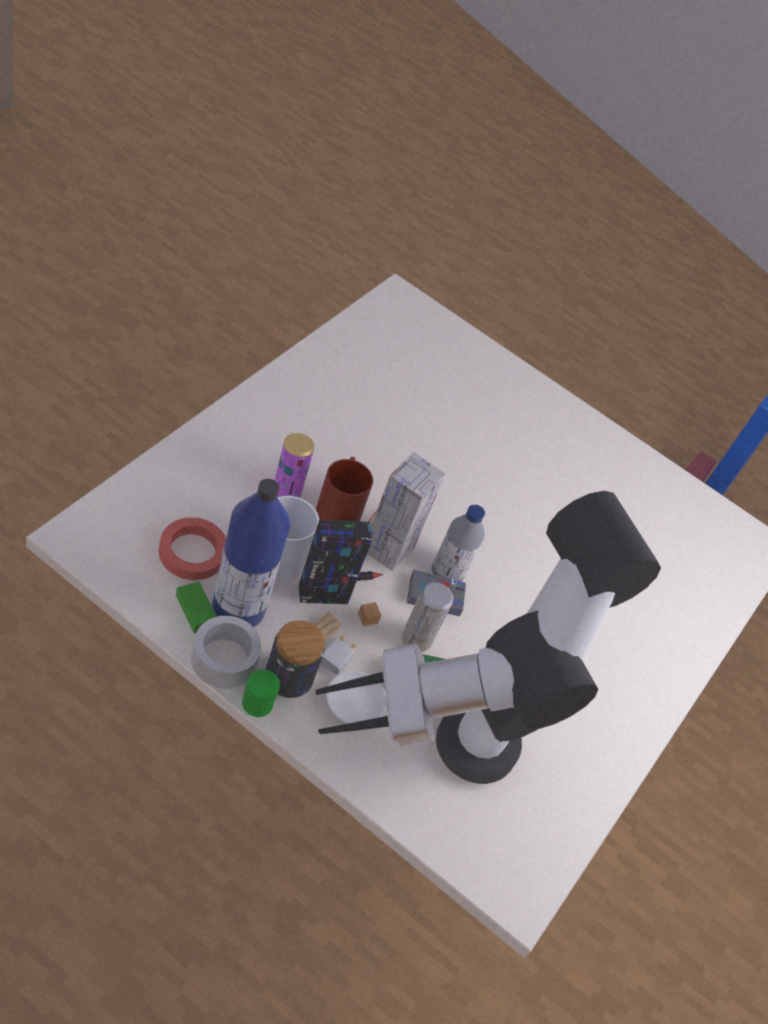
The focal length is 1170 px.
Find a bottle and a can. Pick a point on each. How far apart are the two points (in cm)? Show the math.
Bottle: pixel (460, 544), depth ≈ 194.9 cm
Can: pixel (294, 464), depth ≈ 198.1 cm
Offset across the image ≈ 30.9 cm
Depth offset = 198.1 − 194.9 = 3.2 cm
Distance = √(offset across the image² + depth offset²) = √(30.9² + 3.2²) = 31.1 cm
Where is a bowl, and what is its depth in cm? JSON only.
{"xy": [357, 699], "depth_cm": 184.6}
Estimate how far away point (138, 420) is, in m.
3.132
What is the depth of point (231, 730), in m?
2.630
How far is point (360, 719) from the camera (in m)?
1.824
